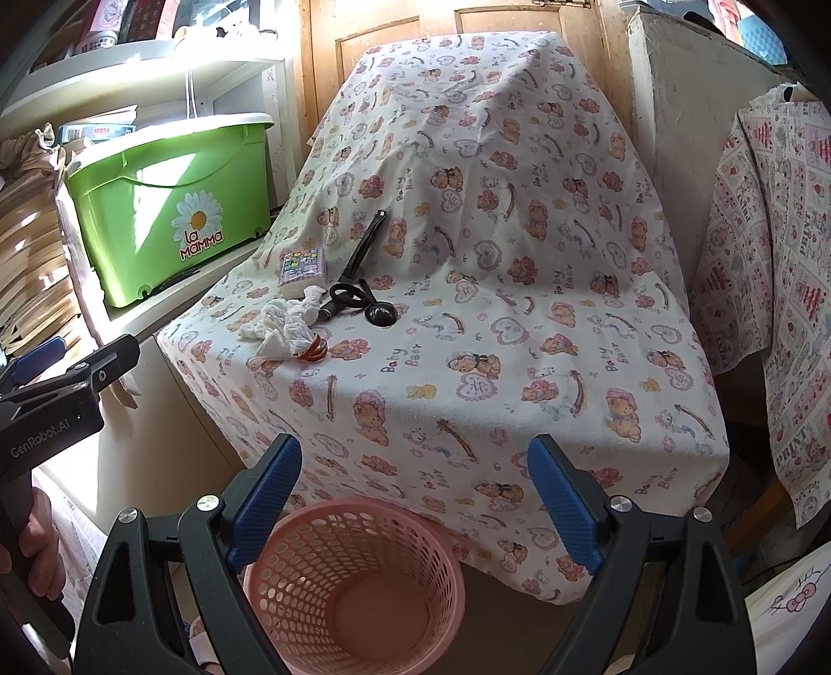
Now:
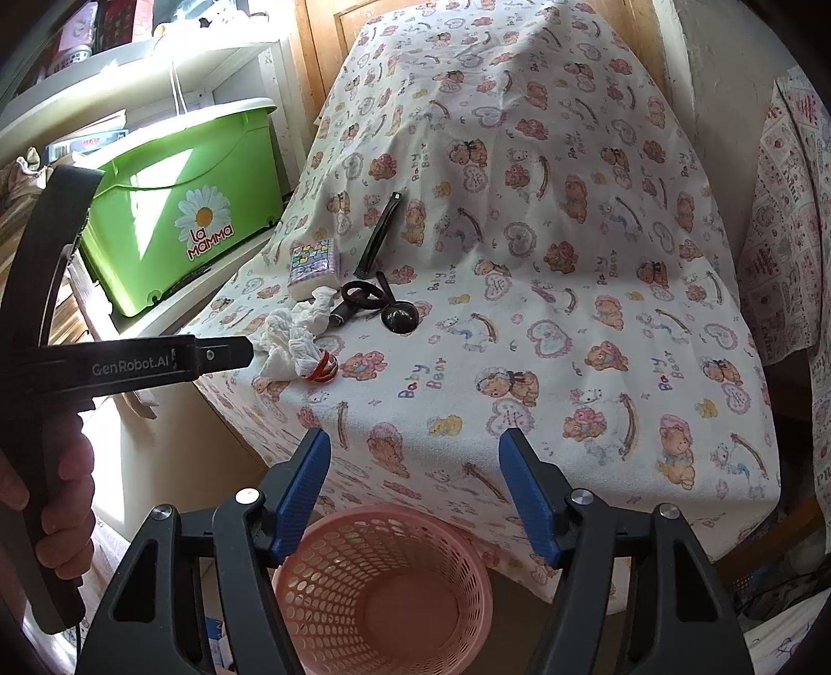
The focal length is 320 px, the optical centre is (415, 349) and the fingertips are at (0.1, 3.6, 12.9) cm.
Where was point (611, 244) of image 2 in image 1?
[567, 259]
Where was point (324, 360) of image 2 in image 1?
[316, 342]
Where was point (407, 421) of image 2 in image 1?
[389, 388]
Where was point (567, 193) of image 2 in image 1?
[530, 215]
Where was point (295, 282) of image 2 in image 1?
[286, 282]
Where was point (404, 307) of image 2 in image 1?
[385, 306]
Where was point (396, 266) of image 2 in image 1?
[377, 275]
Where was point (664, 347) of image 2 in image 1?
[611, 340]
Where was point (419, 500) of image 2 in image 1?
[394, 476]
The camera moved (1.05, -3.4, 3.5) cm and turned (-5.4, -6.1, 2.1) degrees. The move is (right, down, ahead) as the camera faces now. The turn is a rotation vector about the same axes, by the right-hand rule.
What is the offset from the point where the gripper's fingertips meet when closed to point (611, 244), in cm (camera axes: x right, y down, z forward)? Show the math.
In image 1: (567, 259)
Lens distortion: too large to triangulate
Estimated depth ≈ 24.7 cm
Right of the camera ≈ 18.4 cm
Down from the camera ≈ -9.9 cm
Offset = (right, down, depth) − fingertips = (18.4, -9.9, 24.7) − (0.1, 3.6, 12.9) = (18.3, -13.5, 11.8) cm
Between the fingers? no
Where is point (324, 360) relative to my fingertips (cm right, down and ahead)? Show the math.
In image 1: (316, 342)
Lens distortion: small
Corrected for the turn = (316, 342) rotated by (5.4, 6.1, -2.1) degrees = (351, 315)
Shift in y = 315 − 360 = -45 px
Pixels from centre = 315 − 349 = -34 px
Depth = (focal length × move down − pixels from centre × move ahead) ÷ shift = (320 × (-3.4) − (-34) × 3.5) ÷ (-45) = (-1088 − (-119)) ÷ (-45) = -969 ÷ (-45) = 21.5 cm
Right of the camera ≈ -6.3 cm
Down from the camera ≈ 0.8 cm
Offset = (right, down, depth) − fingertips = (-6.3, 0.8, 21.5) − (0.1, 3.6, 12.9) = (-6.4, -2.8, 8.6) cm
Between the fingers? no
